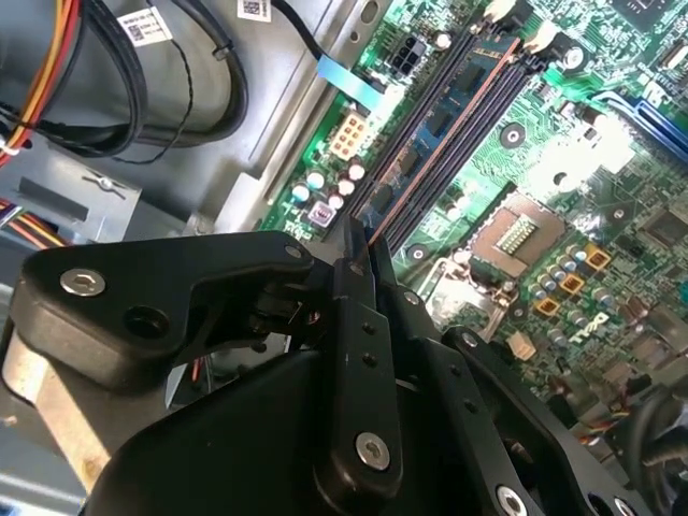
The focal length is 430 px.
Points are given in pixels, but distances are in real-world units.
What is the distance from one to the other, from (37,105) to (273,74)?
9.6 cm

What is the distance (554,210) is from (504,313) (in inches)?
2.67

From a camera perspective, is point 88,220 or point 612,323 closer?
point 88,220

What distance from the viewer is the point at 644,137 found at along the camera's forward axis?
0.654ft

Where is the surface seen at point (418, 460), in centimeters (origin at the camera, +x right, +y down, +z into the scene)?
(1.3, 3.5, 7.3)

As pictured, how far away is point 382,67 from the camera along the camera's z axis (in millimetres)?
182

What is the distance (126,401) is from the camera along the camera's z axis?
0.066 metres

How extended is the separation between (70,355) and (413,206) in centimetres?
17.0

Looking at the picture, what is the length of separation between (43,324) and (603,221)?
0.243 m

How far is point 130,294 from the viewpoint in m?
0.071

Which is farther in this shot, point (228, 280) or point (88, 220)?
point (88, 220)

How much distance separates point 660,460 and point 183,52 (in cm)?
29.6

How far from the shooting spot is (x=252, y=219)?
0.749 ft

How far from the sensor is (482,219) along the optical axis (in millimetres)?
221

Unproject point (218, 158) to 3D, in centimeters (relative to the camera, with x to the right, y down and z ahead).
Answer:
(-6.4, -5.1, 21.8)

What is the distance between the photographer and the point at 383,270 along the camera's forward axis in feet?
0.442

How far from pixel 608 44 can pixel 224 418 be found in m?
0.210

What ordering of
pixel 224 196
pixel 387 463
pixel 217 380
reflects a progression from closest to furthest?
pixel 387 463 < pixel 224 196 < pixel 217 380

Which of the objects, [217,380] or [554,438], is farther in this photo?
[217,380]

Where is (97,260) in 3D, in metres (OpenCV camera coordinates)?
(-0.043, 0.001, 0.074)

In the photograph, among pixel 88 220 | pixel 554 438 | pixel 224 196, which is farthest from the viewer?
pixel 224 196

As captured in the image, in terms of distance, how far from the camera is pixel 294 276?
0.106m

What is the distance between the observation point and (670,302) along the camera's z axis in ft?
0.805
